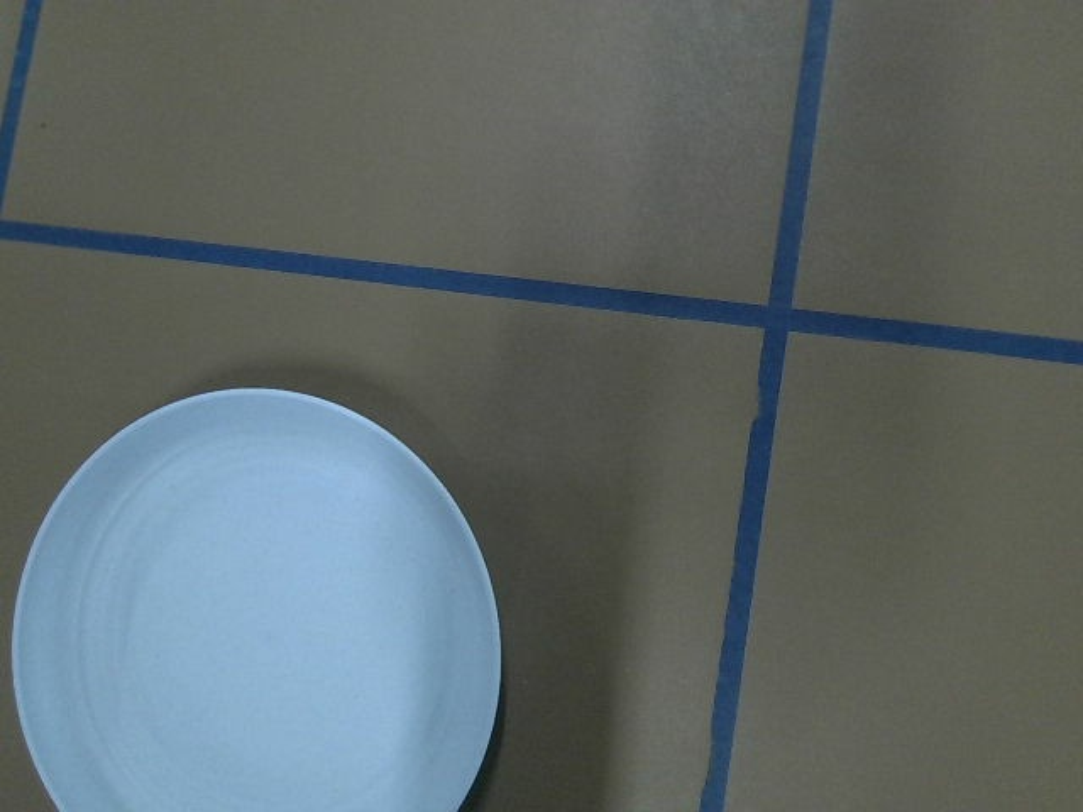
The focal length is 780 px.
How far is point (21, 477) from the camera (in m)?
0.397
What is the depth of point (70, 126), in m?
0.404
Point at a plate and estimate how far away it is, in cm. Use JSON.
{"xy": [258, 608], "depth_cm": 36.8}
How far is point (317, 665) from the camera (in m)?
0.363
